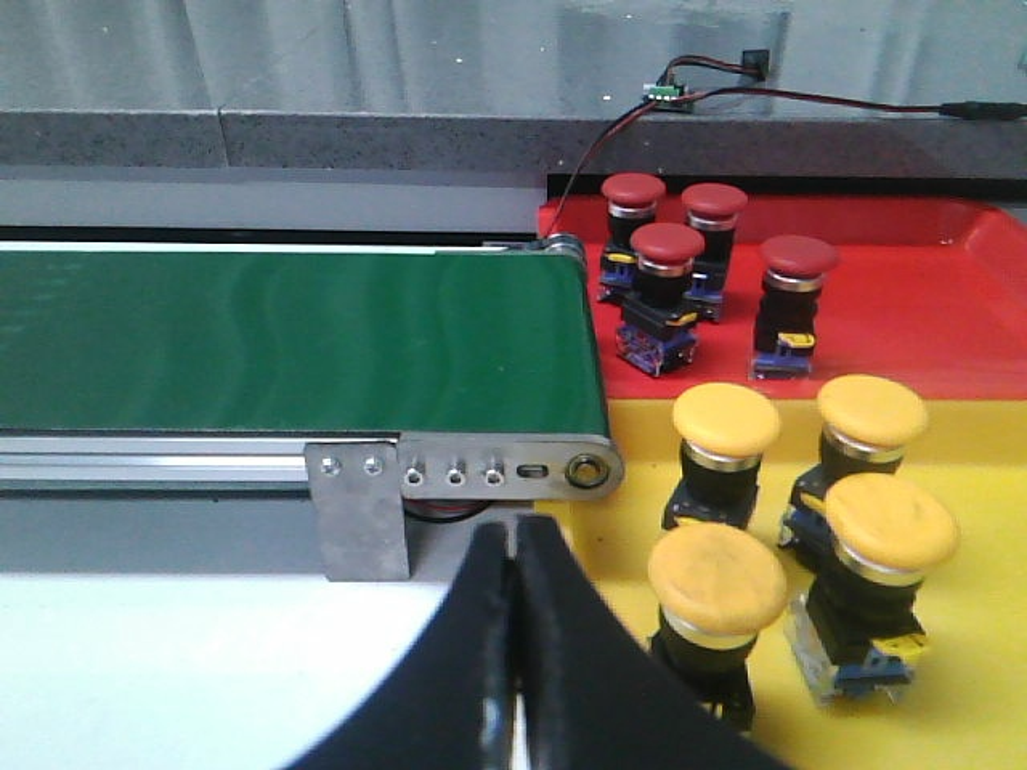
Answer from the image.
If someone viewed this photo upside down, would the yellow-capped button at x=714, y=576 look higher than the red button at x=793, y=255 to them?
Yes.
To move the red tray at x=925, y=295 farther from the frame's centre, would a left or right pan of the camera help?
Left.
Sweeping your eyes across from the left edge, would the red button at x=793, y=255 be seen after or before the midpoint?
After.
